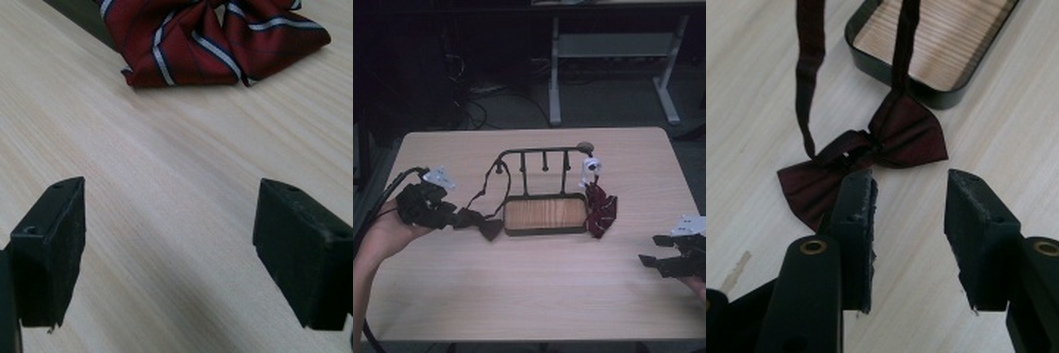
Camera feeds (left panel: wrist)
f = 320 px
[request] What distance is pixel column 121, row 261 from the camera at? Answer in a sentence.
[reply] Pixel column 121, row 261 lies at roughly 5.8in from the camera.
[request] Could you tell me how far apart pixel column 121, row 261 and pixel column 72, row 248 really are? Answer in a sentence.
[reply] Pixel column 72, row 248 lies at a distance from pixel column 121, row 261 of about 2.7in.
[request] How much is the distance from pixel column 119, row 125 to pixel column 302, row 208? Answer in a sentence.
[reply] The segment joining pixel column 119, row 125 and pixel column 302, row 208 has a length of 5.0in.
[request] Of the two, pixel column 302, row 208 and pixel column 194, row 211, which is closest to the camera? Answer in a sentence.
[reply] Checking pixel column 302, row 208 against pixel column 194, row 211, the one with less depth is pixel column 302, row 208.
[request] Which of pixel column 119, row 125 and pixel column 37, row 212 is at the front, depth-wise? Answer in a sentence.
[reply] Of pixel column 119, row 125 and pixel column 37, row 212, the shallower in depth is pixel column 37, row 212.
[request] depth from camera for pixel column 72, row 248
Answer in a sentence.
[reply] In this image, the depth of pixel column 72, row 248 is roughly 3.3in.
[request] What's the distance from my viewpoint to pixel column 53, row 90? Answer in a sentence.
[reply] Measured from the camera, pixel column 53, row 90 is 7.7in away.
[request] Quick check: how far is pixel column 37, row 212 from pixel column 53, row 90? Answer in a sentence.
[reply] The real-world distance between pixel column 37, row 212 and pixel column 53, row 90 is approximately 5.7in.
